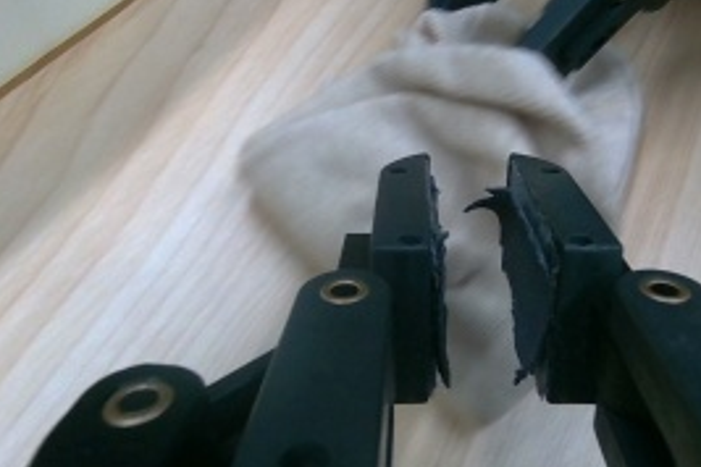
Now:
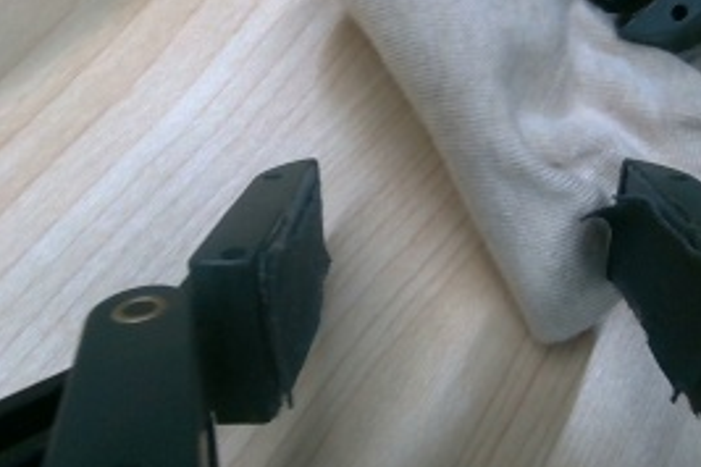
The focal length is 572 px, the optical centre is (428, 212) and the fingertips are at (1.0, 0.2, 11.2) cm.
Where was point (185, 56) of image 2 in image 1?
[158, 206]
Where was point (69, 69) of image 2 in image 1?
[62, 231]
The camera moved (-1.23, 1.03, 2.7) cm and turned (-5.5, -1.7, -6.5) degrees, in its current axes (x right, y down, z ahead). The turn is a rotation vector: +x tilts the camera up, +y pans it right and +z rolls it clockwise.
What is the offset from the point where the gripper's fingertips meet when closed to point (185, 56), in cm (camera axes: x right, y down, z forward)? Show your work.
Same point in image 1: (158, 206)
Lens distortion: small
With the camera's turn undone = (158, 206) rotated by (5.5, 1.7, 6.5) degrees = (182, 122)
Disparity in y = 122 - 56 = 66 px
Pixels from centre = 122 - 212 = -90 px
Depth = (focal length * move down - pixels from centre * move ahead) / disparity = (572 * 1.03 - (-90) * 2.7) / 66 = (589.16 - (-243)) / 66 = 832.16 / 66 = 12.6 cm
Right of the camera = (x - centre x) * depth / focal length = (185 - 428) * 12.6 / 572 = -5.4 cm
Down from the camera = (y - centre y) * depth / focal length = (56 - 212) * 12.6 / 572 = -3.4 cm
From the fingertips = (right, down, depth) - fingertips = (-5.4, -3.4, 12.6) - (1.0, 0.2, 11.2) = (-6.4, -3.6, 1.4) cm
Is that point where the fingertips would close? no
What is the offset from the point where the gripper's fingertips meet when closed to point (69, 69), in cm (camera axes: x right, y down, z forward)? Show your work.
Same point in image 1: (62, 231)
Lens distortion: small
With the camera's turn undone = (62, 231) rotated by (5.5, 1.7, 6.5) degrees = (87, 136)
Disparity in y = 136 - 69 = 67 px
Pixels from centre = 136 - 212 = -76 px
Depth = (focal length * move down - pixels from centre * move ahead) / disparity = (572 * 1.03 - (-76) * 2.7) / 67 = (589.16 - (-205.2)) / 67 = 794.36 / 67 = 11.9 cm
Right of the camera = (x - centre x) * depth / focal length = (69 - 428) * 11.9 / 572 = -7.5 cm
Down from the camera = (y - centre y) * depth / focal length = (69 - 212) * 11.9 / 572 = -3.0 cm
From the fingertips = (right, down, depth) - fingertips = (-7.5, -3.0, 11.9) - (1.0, 0.2, 11.2) = (-8.5, -3.2, 0.7) cm
Is that point where the fingertips would close? no
